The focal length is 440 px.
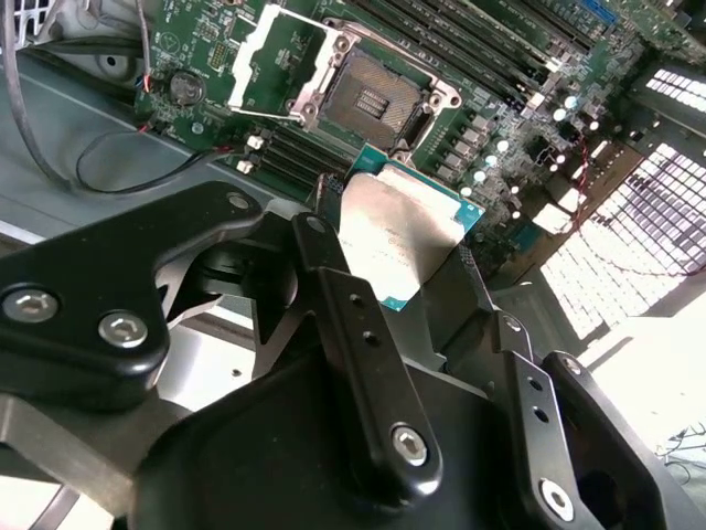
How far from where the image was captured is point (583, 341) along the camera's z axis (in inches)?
10.21

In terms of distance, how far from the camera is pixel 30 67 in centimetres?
28.9

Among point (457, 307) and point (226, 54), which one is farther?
point (226, 54)

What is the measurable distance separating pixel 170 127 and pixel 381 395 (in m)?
0.297

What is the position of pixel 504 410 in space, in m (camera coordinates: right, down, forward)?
(0.031, 0.030, 0.087)

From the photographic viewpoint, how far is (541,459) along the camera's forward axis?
7.5cm

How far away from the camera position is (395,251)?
5.97 inches

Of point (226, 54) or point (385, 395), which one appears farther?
point (226, 54)

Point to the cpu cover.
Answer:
[263,56]

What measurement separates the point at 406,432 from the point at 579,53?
0.945 feet

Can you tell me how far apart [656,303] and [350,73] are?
22.1 cm

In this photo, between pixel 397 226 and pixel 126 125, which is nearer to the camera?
pixel 397 226

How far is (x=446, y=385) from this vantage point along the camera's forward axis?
91mm

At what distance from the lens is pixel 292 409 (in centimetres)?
6.8

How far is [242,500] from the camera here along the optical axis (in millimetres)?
53

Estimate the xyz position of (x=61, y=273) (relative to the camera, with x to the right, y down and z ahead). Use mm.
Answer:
(-45, 2, 67)

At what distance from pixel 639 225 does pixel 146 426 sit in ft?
0.944

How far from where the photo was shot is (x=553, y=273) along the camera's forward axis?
1.018 ft
